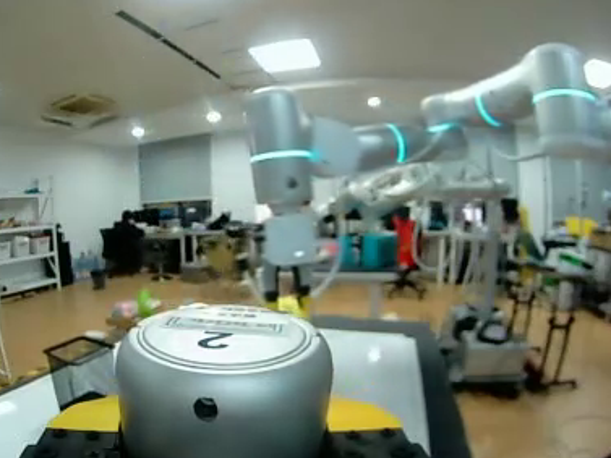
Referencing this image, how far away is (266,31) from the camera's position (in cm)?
269.2

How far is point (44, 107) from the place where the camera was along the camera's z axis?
129.91 inches

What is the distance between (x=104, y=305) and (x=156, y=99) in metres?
2.728

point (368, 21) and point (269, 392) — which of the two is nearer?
point (269, 392)

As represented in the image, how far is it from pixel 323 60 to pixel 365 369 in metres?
3.476

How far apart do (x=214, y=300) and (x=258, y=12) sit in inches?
122.08

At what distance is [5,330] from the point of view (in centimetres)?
222.1

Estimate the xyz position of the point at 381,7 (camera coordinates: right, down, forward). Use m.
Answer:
(0.707, -1.763, 2.304)

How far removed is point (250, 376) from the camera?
0.062 m

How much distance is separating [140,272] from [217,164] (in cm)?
229.7

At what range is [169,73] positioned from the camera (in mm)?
3269

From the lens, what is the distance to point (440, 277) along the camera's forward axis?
4.634 metres

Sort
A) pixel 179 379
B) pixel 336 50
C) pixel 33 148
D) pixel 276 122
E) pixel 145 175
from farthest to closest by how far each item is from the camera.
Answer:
pixel 145 175
pixel 33 148
pixel 336 50
pixel 276 122
pixel 179 379

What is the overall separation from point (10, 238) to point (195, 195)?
3.088 metres

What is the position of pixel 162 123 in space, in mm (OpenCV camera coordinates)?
(-2157, -1694, 4867)

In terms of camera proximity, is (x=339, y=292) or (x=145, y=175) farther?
(x=145, y=175)

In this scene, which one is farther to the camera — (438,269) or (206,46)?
(438,269)

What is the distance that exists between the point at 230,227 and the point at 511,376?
4.295 metres

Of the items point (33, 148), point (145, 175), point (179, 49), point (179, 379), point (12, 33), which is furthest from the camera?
point (145, 175)

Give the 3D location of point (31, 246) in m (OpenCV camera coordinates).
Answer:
(-3.783, 0.197, 3.681)

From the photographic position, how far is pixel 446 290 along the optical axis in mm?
4209

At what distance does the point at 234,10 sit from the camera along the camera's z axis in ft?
7.456

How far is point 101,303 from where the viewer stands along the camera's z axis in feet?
11.369
